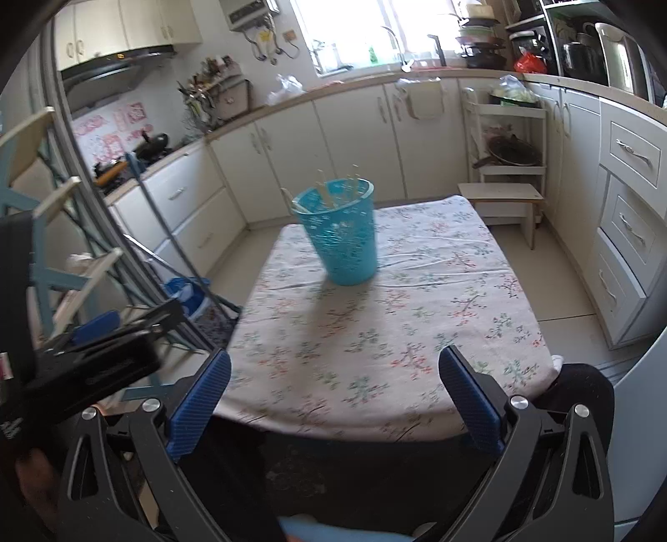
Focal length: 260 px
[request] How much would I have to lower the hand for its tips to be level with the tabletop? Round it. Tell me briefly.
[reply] I'd estimate 0.20m.
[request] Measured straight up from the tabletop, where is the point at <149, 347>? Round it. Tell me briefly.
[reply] Its height is 0.24m.
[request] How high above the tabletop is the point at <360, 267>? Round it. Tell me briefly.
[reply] It's 0.03m up.
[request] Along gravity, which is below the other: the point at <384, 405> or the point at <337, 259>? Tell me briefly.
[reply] The point at <384, 405> is lower.
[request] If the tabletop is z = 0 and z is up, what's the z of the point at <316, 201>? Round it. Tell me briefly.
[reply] It's 0.13m up.
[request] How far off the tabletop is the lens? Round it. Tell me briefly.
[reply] It's 0.30m up.
